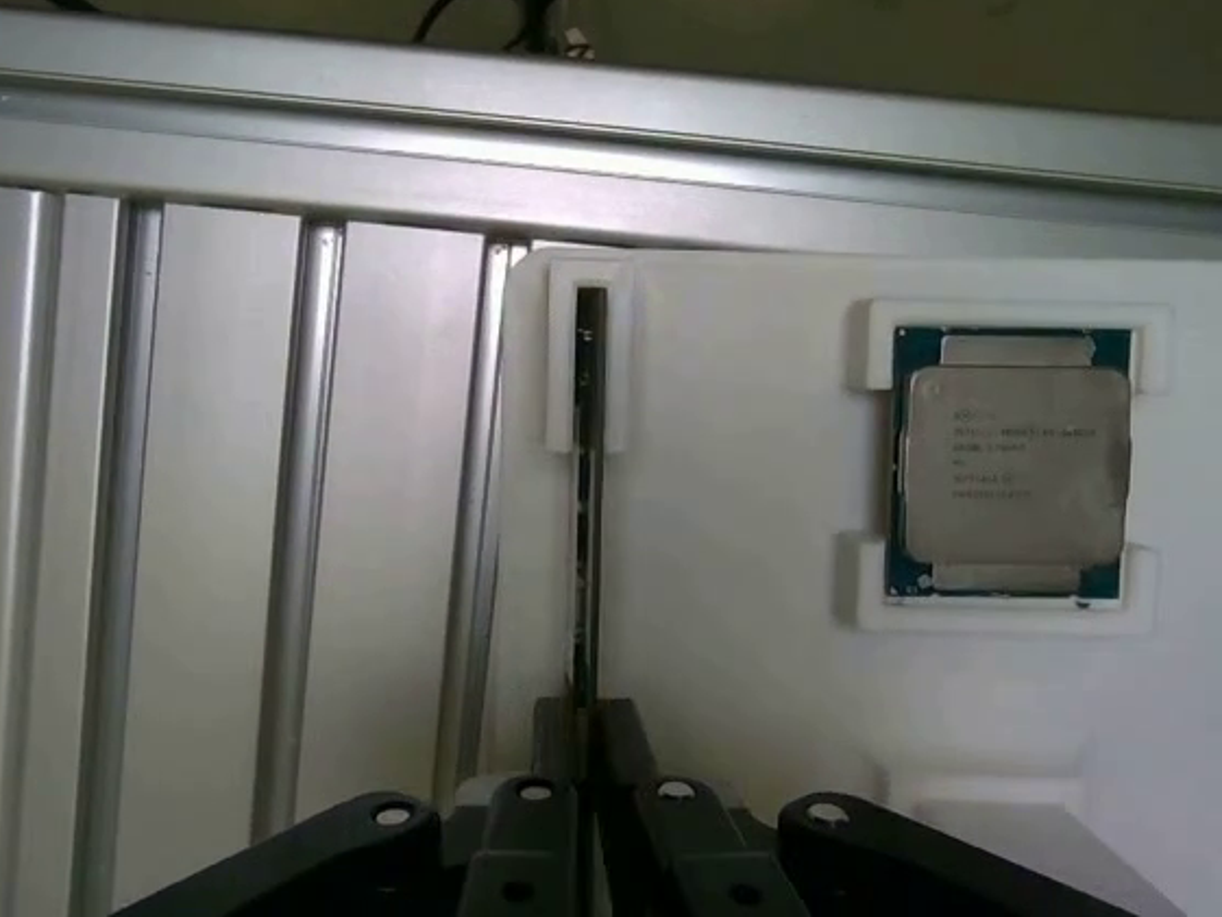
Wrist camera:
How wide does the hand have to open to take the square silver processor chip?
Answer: 41 mm
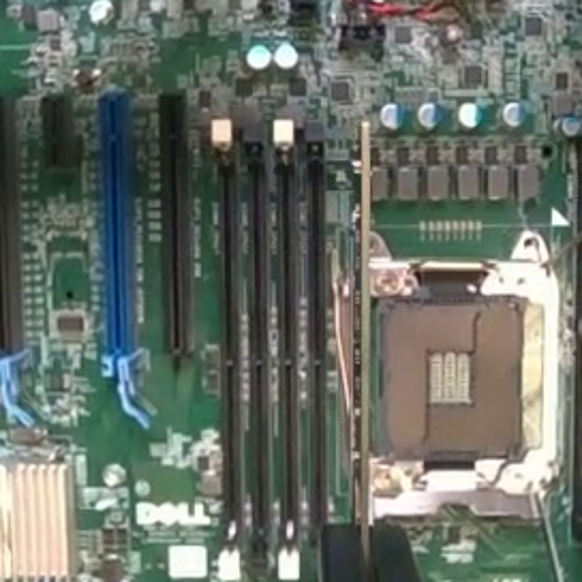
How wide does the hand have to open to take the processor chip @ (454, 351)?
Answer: 49 mm
